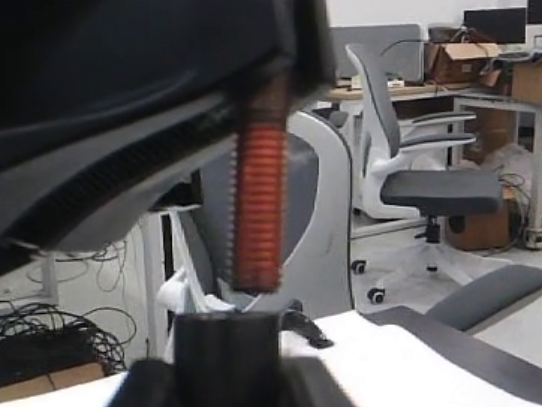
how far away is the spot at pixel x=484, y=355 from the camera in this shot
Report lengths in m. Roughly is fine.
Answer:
It's roughly 0.75 m from the lens.
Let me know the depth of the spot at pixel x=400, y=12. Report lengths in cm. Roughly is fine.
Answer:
553 cm or so.
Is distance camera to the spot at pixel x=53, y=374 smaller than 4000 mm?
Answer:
Yes
